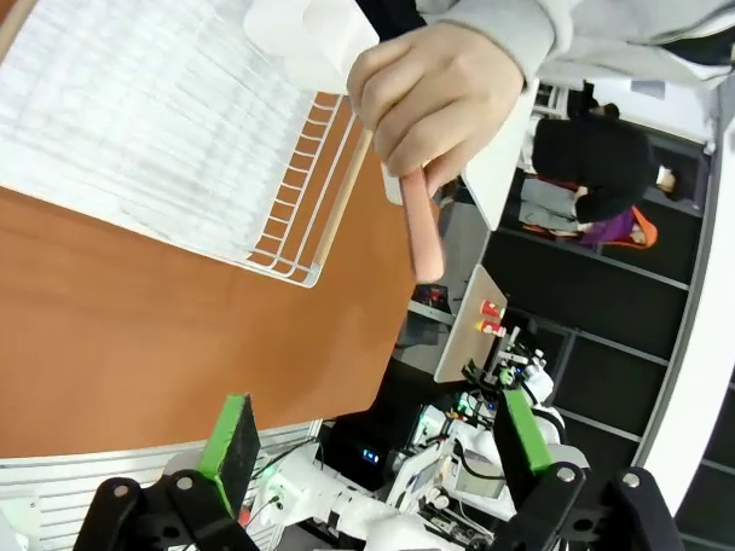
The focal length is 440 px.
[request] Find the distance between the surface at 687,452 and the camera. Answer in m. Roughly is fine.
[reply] 3.35 m.
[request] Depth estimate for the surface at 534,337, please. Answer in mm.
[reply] Looks like 4534 mm.
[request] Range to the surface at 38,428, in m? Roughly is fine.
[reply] Depth: 0.37 m.
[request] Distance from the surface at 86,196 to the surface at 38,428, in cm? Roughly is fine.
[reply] 26 cm or so.
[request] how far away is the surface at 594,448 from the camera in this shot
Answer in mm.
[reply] 4070 mm from the camera.
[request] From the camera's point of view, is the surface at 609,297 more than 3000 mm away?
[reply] Yes.
